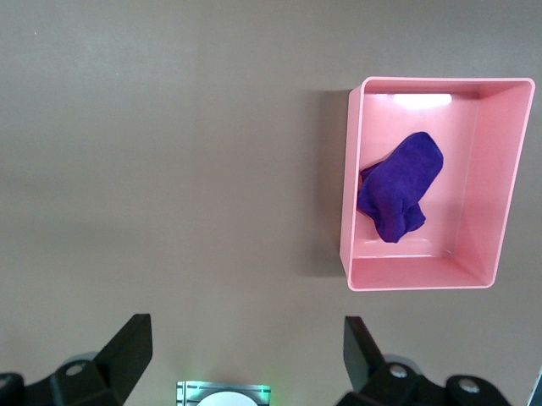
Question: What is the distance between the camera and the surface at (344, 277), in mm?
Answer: Roughly 628mm from the viewpoint.

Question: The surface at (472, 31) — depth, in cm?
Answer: Approximately 51.4cm.

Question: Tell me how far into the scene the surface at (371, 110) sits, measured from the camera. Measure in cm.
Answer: Roughly 54.3cm from the viewpoint.

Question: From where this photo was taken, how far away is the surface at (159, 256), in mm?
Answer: It's about 601mm away.

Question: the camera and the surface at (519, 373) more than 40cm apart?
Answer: Yes

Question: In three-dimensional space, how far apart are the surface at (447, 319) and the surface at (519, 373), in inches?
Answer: ~9.0in

